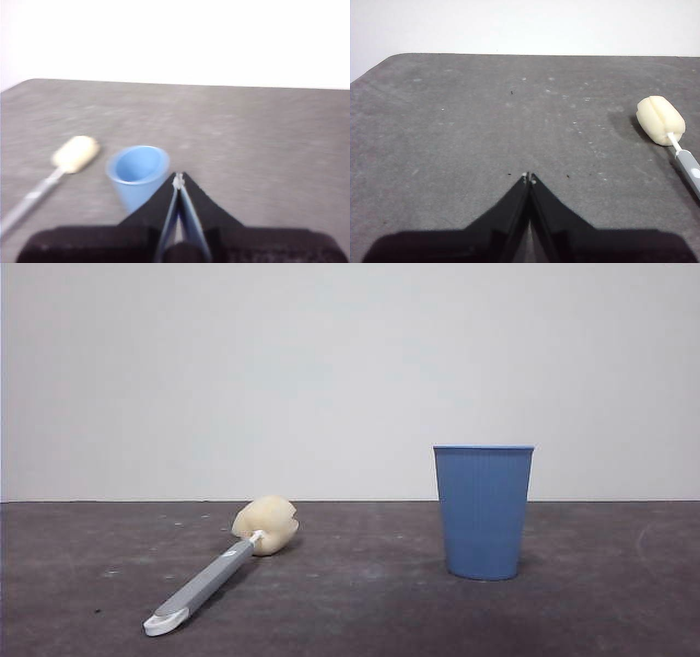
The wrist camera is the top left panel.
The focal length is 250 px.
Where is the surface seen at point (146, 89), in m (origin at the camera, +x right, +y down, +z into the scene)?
(-0.111, -0.140, 0.825)

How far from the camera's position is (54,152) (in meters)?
0.571

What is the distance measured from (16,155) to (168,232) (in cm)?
60.7

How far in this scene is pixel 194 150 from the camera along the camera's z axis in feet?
1.762

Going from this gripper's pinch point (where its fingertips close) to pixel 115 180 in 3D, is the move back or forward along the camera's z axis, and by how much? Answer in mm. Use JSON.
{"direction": "forward", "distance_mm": 205}

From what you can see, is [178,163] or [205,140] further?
[205,140]

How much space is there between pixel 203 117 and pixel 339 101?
0.358 metres

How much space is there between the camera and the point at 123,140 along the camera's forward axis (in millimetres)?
591

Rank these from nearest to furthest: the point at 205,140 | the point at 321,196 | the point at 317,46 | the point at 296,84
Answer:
1. the point at 321,196
2. the point at 205,140
3. the point at 317,46
4. the point at 296,84

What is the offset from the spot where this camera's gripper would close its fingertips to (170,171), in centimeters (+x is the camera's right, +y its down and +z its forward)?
(-1.7, 5.5, 35.7)

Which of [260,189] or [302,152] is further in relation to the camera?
[302,152]

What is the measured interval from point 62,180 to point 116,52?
0.501 metres

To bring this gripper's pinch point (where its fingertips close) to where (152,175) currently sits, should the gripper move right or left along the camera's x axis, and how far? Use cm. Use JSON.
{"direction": "left", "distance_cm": 4.5}

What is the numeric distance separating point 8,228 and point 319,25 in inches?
32.06

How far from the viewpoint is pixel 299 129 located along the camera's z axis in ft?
1.849

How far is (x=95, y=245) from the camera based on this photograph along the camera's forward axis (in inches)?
2.08

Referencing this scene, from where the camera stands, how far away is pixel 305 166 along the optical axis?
0.467m

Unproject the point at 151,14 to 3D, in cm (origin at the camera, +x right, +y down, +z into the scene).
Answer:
(-8.4, -34.6, 74.1)

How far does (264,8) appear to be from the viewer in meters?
0.655

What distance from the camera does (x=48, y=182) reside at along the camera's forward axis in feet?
1.573

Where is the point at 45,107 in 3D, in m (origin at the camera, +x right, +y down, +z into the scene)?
(-0.412, -0.071, 0.763)

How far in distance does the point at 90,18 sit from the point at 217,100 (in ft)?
1.598

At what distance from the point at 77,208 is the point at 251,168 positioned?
0.327 m

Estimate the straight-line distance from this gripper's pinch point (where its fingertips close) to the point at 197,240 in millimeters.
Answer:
52

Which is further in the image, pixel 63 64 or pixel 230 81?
pixel 63 64

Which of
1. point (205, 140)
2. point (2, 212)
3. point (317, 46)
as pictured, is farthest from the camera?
point (317, 46)

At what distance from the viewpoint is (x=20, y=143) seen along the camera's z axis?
24.19 inches
